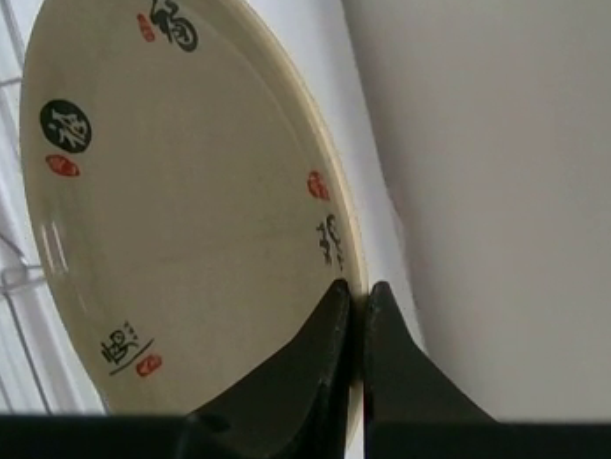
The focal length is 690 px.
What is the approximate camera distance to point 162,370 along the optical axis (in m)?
0.23

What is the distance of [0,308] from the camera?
37.3cm

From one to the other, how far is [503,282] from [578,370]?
9.2 centimetres

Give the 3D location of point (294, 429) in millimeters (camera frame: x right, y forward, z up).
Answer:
(-1, 73, -21)

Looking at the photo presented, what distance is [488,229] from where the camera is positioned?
54.3 centimetres

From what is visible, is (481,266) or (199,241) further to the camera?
(481,266)

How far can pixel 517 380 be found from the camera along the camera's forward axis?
22.69 inches

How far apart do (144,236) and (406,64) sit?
1.223 ft

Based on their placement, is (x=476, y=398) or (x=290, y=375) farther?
(x=476, y=398)

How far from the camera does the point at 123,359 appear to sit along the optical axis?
0.24m

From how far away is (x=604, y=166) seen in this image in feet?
1.50

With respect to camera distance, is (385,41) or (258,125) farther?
(385,41)

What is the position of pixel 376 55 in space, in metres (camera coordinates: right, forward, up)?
(0.059, 0.561, 0.143)

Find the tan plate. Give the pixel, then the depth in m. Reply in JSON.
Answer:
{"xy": [164, 178], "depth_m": 0.206}

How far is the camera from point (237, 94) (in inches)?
6.66

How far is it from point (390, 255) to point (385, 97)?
5.30 inches

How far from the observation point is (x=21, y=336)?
1.239 feet

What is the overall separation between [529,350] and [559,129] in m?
0.19
